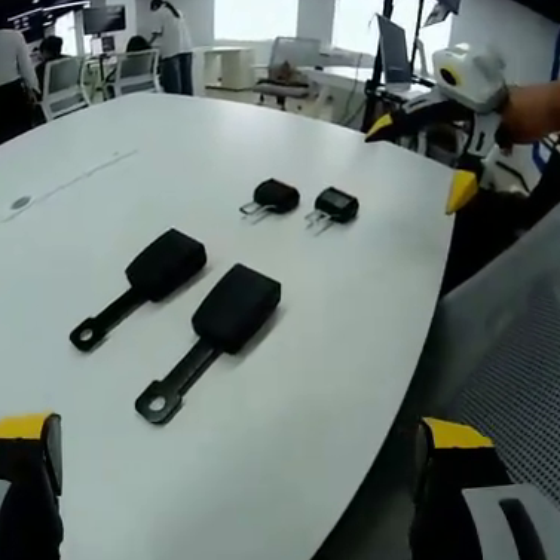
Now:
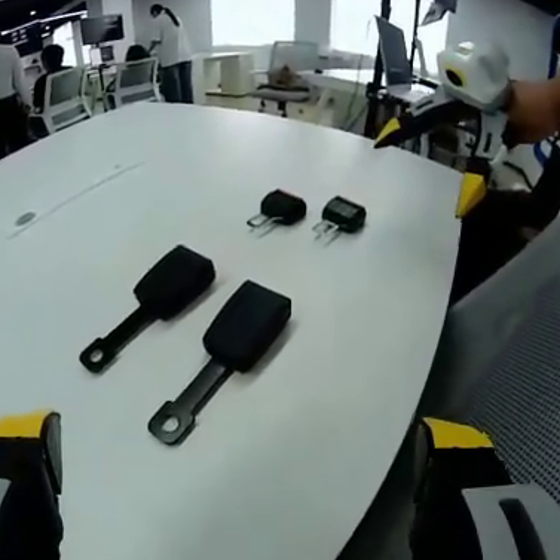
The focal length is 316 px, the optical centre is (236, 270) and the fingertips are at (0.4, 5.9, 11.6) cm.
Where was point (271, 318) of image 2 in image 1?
[260, 302]
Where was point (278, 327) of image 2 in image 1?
[267, 311]
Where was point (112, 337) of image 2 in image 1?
[102, 317]
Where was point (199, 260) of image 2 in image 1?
[191, 244]
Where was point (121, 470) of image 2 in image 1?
[107, 449]
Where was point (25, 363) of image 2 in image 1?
[16, 343]
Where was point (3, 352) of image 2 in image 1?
out of view
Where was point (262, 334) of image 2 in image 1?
[251, 317]
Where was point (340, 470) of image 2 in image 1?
[327, 456]
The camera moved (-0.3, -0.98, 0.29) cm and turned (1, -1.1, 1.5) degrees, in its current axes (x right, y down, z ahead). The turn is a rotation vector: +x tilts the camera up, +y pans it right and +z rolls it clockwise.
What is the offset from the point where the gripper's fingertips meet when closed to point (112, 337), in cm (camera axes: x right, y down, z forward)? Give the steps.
Same point in image 1: (102, 317)
Lens distortion: too large to triangulate
Depth ≈ 26.2 cm
Right of the camera ≈ -11.1 cm
Down from the camera ≈ 6.0 cm
From the fingertips = (right, down, depth) - fingertips = (-11.1, 6.0, 26.2) - (0.4, 5.9, 11.6) = (-11.5, 0.1, 14.6) cm
Would closing now pinch that exact spot? no
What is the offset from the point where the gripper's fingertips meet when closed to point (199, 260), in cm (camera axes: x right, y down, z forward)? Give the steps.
Same point in image 1: (191, 244)
Lens distortion: small
Without the rotation = (191, 244) rotated by (-1, 1.1, -1.5) degrees = (197, 251)
Disparity in y = 251 - 260 = -9 px, too small to triangulate
Depth ≈ 30.4 cm
Right of the camera = (x - centre x) · depth / focal length = (199 - 236) · 30.4 / 316 = -3.6 cm
Down from the camera = (y - centre y) · depth / focal length = (260 - 270) · 30.4 / 316 = -1.0 cm
From the fingertips = (right, down, depth) - fingertips = (-3.6, -1.0, 30.4) - (0.4, 5.9, 11.6) = (-4.0, -6.9, 18.8) cm
Would closing now pinch that exact spot? no
